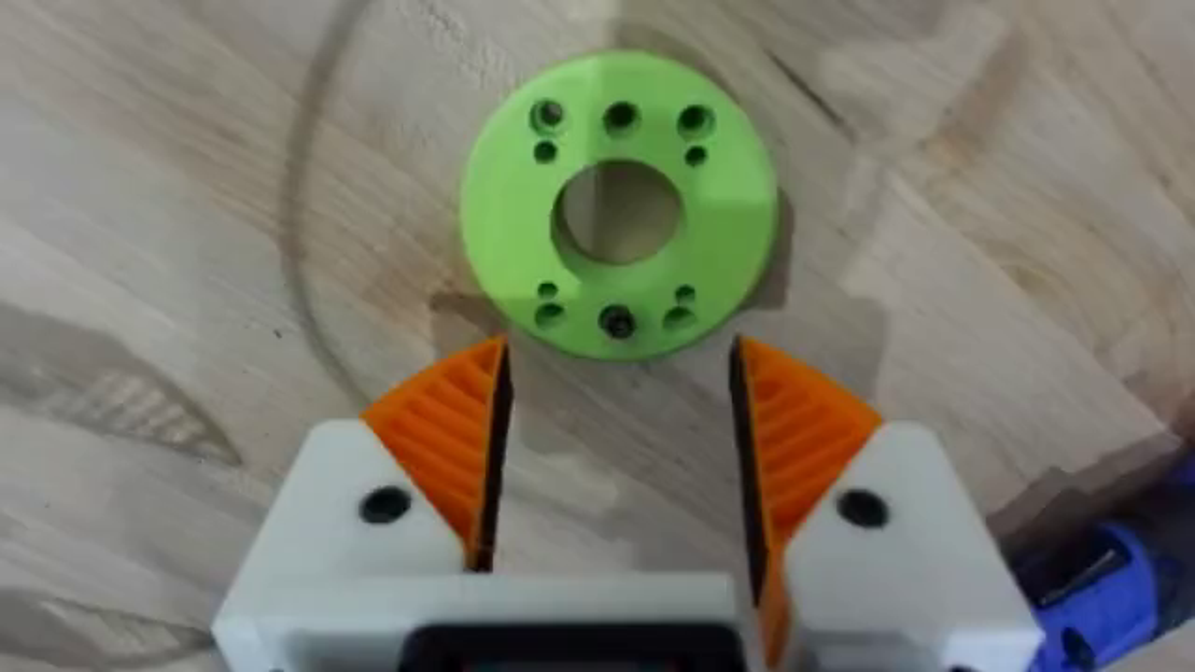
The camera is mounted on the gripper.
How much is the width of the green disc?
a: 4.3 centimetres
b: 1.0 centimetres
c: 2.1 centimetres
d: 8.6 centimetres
d: 8.6 centimetres
